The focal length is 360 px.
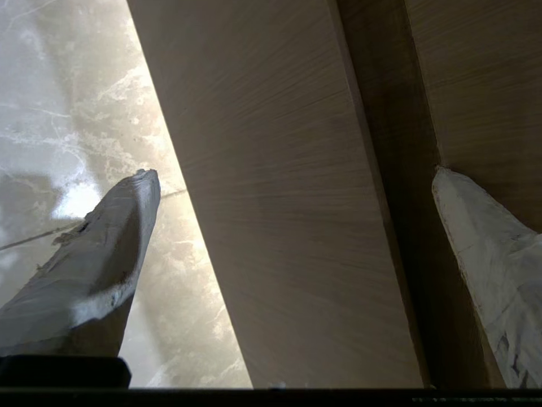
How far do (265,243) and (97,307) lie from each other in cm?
17.5

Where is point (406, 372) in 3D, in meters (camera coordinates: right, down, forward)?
(0.063, 0.078, 0.167)

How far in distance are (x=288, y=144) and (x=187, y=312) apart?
17.99 inches

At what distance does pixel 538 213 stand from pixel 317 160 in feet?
0.303

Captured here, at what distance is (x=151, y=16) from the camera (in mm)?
314

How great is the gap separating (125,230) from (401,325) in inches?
4.91

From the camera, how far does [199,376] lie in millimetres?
581

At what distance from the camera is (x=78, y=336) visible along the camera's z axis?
0.071m

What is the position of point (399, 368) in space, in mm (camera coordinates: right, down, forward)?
(60, 77, 170)

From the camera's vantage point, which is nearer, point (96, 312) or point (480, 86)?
point (96, 312)

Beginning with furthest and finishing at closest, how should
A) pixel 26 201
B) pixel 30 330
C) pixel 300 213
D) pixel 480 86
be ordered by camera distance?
pixel 26 201
pixel 300 213
pixel 480 86
pixel 30 330

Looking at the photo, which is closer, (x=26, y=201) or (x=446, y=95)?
(x=446, y=95)

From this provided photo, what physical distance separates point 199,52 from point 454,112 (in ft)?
0.615

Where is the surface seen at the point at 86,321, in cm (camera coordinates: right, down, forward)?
(-3.8, 2.4, 7.3)

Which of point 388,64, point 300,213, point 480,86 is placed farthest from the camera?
point 300,213

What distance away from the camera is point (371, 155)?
14.8 centimetres

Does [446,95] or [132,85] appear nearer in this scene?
[446,95]

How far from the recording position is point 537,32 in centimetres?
9.0

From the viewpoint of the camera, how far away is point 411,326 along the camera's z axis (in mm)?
156

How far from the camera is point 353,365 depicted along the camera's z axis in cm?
20.2

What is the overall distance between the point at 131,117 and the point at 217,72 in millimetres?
355

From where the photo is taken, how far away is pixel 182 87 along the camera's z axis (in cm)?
29.3

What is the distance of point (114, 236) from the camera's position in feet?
0.294
